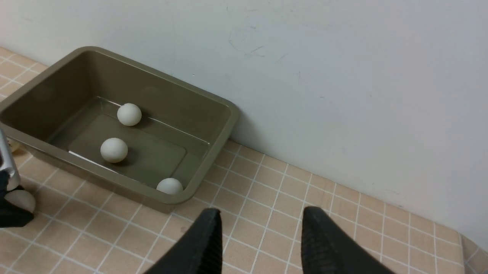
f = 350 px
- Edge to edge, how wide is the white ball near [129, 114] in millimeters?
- About 39 millimeters.
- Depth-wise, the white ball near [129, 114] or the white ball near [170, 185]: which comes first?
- The white ball near [170, 185].
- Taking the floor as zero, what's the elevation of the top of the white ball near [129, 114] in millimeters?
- About 39 millimeters.
